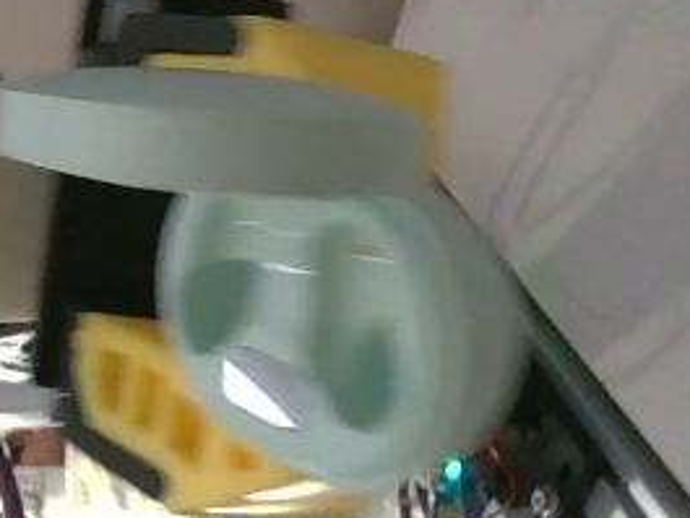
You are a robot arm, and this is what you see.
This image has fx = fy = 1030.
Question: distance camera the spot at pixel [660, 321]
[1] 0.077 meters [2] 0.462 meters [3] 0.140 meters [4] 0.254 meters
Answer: [2] 0.462 meters

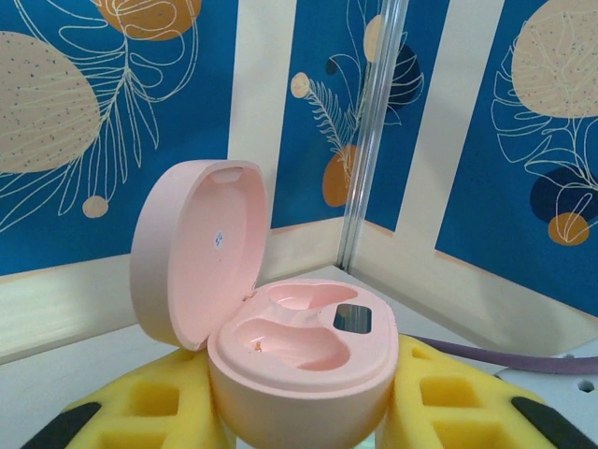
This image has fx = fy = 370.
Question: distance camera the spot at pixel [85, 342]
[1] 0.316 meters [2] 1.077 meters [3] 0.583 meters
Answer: [3] 0.583 meters

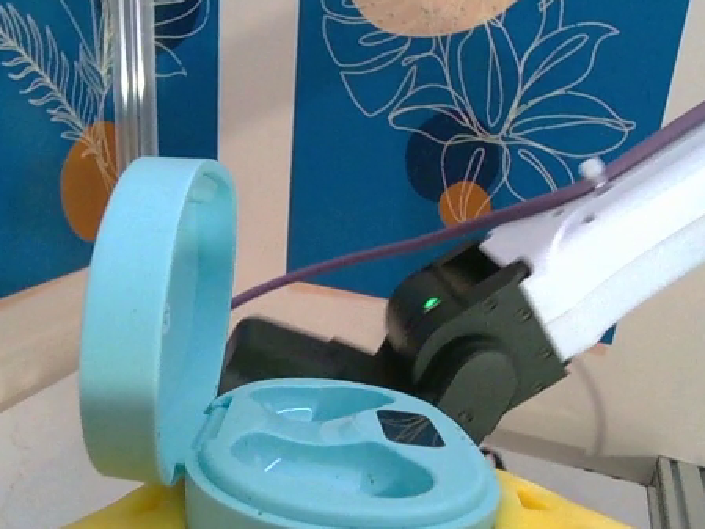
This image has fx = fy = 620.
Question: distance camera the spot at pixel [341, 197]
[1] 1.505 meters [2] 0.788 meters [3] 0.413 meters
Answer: [2] 0.788 meters

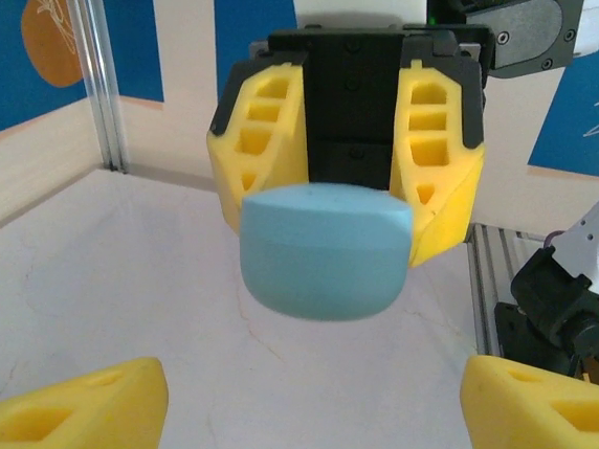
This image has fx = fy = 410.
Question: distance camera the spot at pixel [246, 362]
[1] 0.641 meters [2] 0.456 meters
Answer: [2] 0.456 meters

